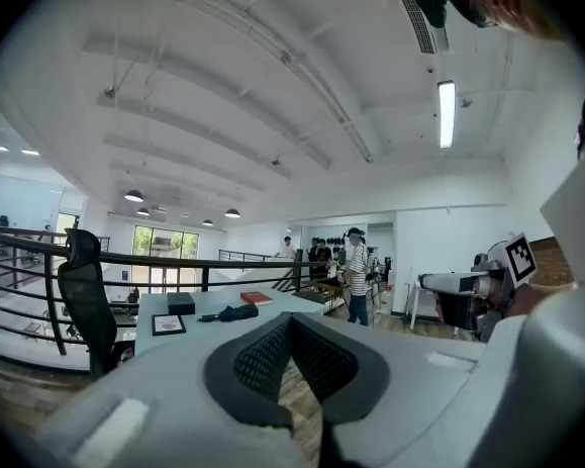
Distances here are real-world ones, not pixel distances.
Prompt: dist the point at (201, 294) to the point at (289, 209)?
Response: The direct distance between the point at (201, 294) and the point at (289, 209) works out to 4.20 m.

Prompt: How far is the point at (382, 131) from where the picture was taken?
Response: Looking through the camera, the point at (382, 131) is about 2.47 m away.

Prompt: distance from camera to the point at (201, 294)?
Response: The range from the camera to the point at (201, 294) is 1.10 m.

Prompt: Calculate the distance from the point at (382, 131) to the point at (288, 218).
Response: Going straight from the point at (382, 131) to the point at (288, 218) covers 3.52 m.

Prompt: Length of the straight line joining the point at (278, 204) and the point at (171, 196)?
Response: A string stretched from the point at (278, 204) to the point at (171, 196) would measure 4.95 m.

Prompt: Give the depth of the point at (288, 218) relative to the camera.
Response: The estimated depth of the point at (288, 218) from the camera is 5.00 m.

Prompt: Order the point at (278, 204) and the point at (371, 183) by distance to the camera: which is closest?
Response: Comparing the point at (278, 204) with the point at (371, 183), the nearer to the camera is the point at (371, 183).

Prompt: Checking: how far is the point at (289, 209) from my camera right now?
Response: The distance from the camera to the point at (289, 209) comes out to 5.03 m.

